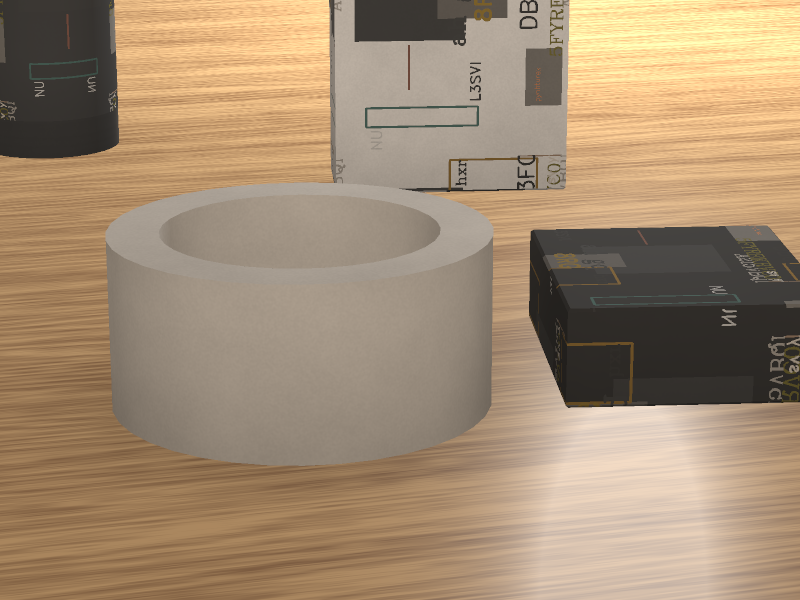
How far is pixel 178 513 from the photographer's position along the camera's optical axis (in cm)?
54.4

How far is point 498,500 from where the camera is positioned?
21.72 inches

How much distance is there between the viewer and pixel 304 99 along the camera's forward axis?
1004 millimetres

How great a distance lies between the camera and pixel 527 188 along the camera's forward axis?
846 mm

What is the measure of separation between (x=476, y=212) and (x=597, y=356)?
53 millimetres

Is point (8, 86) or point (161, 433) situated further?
point (8, 86)

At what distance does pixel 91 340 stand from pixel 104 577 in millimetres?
174

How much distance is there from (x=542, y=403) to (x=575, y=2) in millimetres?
664

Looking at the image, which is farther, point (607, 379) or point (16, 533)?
point (607, 379)

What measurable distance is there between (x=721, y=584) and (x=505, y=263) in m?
0.262

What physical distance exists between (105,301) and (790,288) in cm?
21.8

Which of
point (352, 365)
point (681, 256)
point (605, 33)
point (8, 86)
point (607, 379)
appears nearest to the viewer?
point (352, 365)

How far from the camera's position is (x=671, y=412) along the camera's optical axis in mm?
612

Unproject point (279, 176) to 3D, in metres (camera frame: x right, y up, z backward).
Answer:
(-0.046, 0.047, -0.868)

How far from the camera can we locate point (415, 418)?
0.581 meters

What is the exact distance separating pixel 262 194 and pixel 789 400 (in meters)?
0.159

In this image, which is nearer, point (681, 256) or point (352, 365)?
point (352, 365)

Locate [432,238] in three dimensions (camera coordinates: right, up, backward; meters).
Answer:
(0.009, 0.017, -0.623)

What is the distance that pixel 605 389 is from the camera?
2.014ft

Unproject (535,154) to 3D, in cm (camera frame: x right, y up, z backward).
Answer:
(5.0, 5.4, -84.2)

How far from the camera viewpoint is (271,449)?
57.3 cm

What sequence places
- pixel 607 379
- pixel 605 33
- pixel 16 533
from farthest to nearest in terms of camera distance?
pixel 605 33
pixel 607 379
pixel 16 533

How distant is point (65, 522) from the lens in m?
0.539
